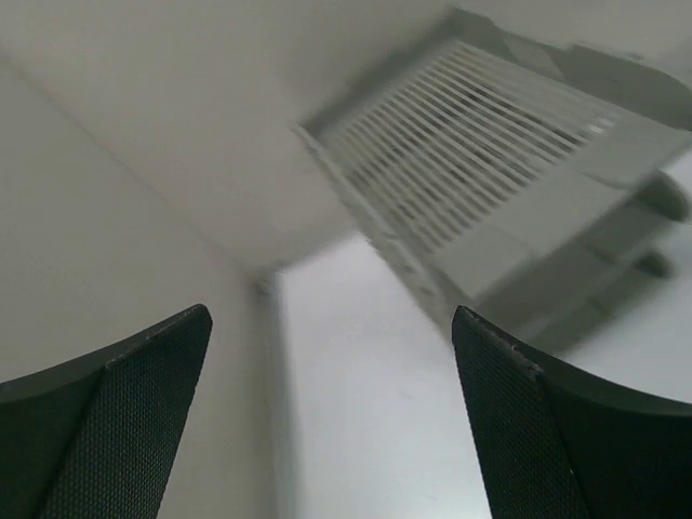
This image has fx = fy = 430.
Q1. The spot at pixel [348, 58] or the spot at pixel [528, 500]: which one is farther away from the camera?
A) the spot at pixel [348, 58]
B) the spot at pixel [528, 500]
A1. A)

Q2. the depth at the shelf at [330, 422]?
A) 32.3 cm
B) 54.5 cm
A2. B)

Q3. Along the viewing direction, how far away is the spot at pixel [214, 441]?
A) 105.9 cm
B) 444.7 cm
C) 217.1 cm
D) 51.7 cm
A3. D)

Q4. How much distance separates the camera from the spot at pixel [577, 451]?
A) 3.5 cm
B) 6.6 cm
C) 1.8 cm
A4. B)

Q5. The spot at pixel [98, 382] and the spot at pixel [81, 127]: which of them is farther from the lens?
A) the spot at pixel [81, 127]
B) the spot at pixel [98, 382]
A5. A)

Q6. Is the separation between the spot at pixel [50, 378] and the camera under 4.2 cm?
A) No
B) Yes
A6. A)

